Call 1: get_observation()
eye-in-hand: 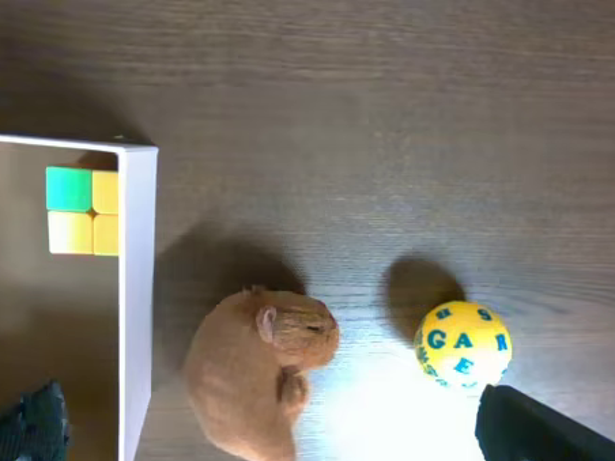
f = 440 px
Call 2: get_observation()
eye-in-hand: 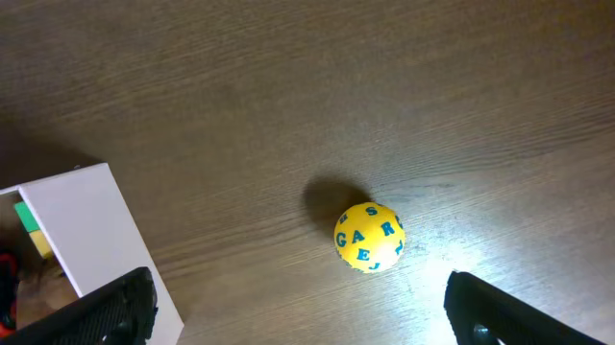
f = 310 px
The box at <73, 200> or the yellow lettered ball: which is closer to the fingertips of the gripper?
the yellow lettered ball

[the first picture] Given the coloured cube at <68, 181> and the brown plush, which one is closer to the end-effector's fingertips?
the brown plush

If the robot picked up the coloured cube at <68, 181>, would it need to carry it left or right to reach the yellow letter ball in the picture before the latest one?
right

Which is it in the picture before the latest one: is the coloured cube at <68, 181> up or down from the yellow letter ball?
up

